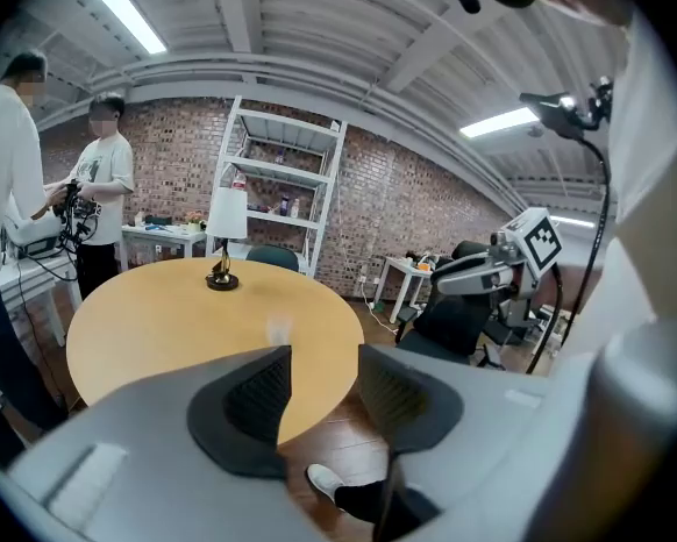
| point x=211, y=223 minus the cup near x=280, y=329 depth | 0.1 meters. |
| point x=301, y=399 depth (from camera) | 0.3 meters. |
| farther of point x=384, y=289 and point x=391, y=322 | Point x=384, y=289. |
| point x=346, y=151 camera depth | 2.0 meters. |
| depth reading for point x=360, y=302 | 2.8 meters. |
| point x=433, y=138 observed depth | 2.0 meters. |
